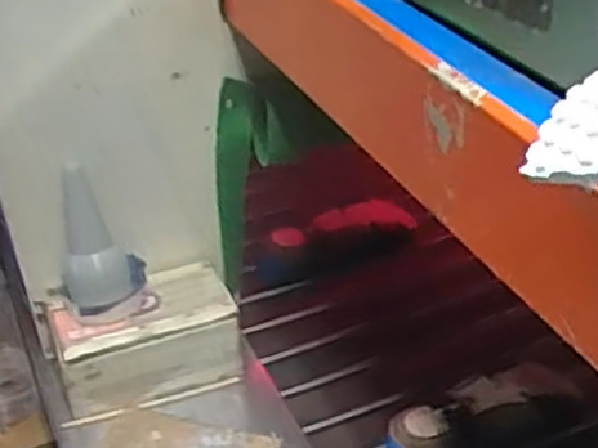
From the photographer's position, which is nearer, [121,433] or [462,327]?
[121,433]

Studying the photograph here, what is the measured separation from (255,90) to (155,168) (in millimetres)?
208

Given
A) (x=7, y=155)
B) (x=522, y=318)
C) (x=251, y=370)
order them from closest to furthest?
(x=7, y=155) → (x=251, y=370) → (x=522, y=318)

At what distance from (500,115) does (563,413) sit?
567 millimetres

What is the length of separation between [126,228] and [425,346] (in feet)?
1.356

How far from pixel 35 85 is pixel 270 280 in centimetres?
46.4

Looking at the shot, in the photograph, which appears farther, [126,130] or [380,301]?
[380,301]

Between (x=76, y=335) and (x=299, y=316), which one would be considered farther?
(x=299, y=316)

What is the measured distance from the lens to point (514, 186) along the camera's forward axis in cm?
54.6

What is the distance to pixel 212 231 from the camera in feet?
3.668

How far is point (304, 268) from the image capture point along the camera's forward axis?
1215 millimetres

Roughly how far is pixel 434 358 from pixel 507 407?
0.596ft

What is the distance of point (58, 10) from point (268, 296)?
0.521m

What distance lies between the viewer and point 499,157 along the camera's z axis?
52.8cm

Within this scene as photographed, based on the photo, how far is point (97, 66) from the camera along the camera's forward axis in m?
0.904

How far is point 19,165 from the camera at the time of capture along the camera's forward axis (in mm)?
909

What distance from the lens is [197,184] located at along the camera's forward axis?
1.059 meters

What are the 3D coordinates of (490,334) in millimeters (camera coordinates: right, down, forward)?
(247, 142, 1133)

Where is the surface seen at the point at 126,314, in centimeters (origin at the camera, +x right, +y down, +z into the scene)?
(-18.5, 9.8, 95.3)

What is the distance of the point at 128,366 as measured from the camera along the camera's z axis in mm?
936

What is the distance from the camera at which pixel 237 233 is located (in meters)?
1.148

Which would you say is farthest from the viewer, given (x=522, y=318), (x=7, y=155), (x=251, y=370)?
(x=522, y=318)

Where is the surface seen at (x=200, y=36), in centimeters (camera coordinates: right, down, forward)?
(-9.9, -18.8, 90.4)
